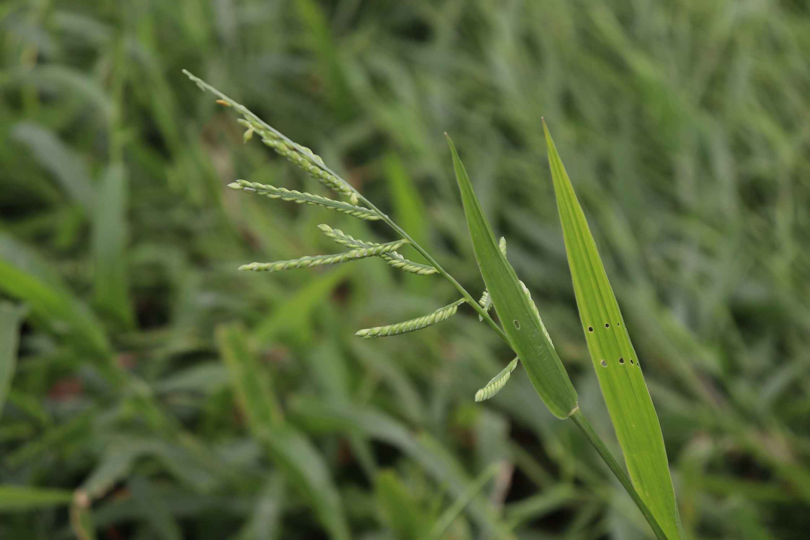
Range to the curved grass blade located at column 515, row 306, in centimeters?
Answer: 25.2
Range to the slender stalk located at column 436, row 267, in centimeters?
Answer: 23.8
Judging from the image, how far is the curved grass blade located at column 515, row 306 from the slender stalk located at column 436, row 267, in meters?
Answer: 0.026
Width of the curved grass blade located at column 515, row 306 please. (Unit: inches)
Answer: 0.3
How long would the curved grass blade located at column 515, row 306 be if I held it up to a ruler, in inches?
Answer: 2.9
